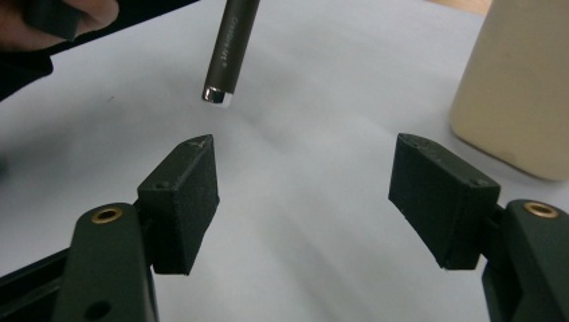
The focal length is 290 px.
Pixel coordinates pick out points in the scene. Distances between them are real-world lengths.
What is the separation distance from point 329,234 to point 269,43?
23.8 centimetres

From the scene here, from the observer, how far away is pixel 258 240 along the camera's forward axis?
174 millimetres

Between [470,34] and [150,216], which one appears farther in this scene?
[470,34]

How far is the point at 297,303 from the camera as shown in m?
0.149

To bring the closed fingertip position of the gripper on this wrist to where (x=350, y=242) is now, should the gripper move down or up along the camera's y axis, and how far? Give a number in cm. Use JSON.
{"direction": "down", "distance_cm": 4.0}

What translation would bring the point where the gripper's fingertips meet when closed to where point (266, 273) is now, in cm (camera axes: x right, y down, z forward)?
(-1.9, 5.5, 4.8)

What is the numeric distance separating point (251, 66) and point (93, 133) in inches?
6.29

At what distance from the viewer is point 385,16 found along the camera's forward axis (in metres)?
0.342

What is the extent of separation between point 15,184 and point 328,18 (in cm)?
35.2

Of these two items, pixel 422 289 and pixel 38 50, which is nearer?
pixel 422 289

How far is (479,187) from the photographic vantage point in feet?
0.229

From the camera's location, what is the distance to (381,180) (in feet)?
0.631

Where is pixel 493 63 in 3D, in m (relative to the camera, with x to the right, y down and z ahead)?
(0.112, -0.052, 0.155)

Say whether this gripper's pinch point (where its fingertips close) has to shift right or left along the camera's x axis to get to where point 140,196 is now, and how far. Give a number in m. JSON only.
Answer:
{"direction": "left", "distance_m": 0.044}

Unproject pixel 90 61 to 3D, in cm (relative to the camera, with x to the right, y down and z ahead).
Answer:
(-22.7, -11.7, 34.0)

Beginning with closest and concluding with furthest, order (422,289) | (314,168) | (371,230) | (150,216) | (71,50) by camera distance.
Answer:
1. (150,216)
2. (422,289)
3. (371,230)
4. (314,168)
5. (71,50)

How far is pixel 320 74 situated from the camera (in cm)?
27.9

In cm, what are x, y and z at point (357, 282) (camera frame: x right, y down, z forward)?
(3.9, 6.4, 15.2)

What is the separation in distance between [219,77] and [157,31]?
26.9 centimetres

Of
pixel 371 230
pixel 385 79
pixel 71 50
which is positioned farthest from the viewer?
pixel 71 50

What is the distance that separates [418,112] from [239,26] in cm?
15.2

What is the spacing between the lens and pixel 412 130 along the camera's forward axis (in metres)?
0.219

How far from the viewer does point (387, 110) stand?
9.30 inches

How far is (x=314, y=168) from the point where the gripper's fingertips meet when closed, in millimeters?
93

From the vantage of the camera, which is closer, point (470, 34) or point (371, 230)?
point (371, 230)

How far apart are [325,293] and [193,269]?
75mm

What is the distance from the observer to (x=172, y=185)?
72mm
